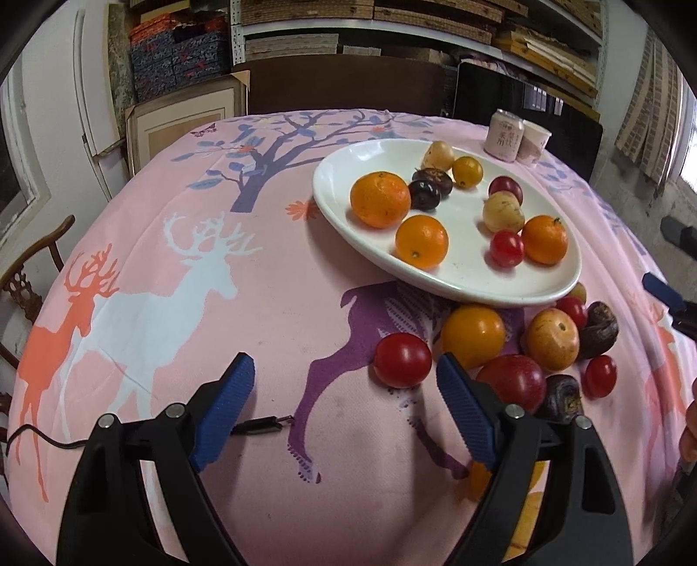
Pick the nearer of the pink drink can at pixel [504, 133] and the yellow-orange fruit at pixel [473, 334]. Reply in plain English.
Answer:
The yellow-orange fruit, I think.
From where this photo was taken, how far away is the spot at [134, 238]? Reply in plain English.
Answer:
The spot at [134, 238] sits about 20.0cm away.
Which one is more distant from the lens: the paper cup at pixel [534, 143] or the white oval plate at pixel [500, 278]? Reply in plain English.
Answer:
the paper cup
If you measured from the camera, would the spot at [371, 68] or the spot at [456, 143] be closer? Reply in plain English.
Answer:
That's the spot at [456, 143].
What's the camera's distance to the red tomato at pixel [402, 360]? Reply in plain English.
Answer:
Approximately 12.4cm.
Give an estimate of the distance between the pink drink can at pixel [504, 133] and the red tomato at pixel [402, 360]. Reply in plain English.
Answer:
Close to 45.7cm.
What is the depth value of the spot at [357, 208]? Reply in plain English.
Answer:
The spot at [357, 208] sits about 19.5cm away.
